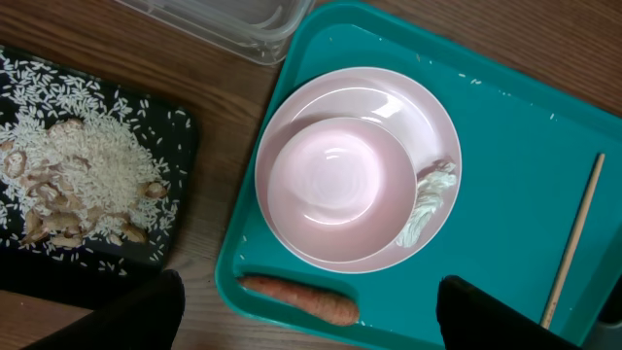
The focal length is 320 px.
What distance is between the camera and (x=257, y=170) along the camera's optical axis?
0.27 meters

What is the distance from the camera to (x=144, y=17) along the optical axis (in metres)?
0.26

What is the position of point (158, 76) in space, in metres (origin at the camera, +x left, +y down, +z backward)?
(0.130, -0.084, -0.266)

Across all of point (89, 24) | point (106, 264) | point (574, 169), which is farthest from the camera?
point (574, 169)

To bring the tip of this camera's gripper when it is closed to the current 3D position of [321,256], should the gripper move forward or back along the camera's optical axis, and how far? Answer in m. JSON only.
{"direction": "forward", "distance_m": 0.184}

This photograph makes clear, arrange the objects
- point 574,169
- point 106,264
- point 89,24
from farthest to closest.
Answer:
point 574,169
point 106,264
point 89,24

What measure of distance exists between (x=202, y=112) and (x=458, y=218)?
267mm

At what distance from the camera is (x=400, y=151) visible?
0.896 feet

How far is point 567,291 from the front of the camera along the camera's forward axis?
0.35 m

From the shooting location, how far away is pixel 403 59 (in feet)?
0.93

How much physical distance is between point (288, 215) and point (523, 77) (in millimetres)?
248

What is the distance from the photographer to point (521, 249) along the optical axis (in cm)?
33.6

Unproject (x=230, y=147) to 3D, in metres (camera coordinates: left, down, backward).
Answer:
(0.073, -0.026, -0.284)

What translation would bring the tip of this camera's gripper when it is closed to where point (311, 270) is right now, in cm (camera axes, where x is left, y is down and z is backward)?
(0.0, 6.1, -22.0)

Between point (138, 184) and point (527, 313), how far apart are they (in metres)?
0.43

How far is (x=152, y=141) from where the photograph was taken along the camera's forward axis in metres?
0.27

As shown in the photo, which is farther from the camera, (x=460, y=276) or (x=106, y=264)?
(x=460, y=276)

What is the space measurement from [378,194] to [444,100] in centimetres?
10.8

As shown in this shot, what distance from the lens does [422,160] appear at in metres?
0.29

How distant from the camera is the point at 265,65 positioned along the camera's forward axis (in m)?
0.27

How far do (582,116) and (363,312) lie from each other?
0.29 m

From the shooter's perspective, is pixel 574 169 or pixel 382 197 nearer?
pixel 382 197

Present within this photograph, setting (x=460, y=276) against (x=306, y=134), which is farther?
(x=460, y=276)

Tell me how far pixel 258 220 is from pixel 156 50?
0.17m

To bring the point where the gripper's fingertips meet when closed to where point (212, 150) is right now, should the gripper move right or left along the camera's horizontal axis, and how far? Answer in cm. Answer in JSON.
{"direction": "left", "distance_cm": 8.8}

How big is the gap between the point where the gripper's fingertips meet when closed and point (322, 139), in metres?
0.20

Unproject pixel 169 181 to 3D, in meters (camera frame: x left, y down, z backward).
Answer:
(0.127, 0.005, -0.282)
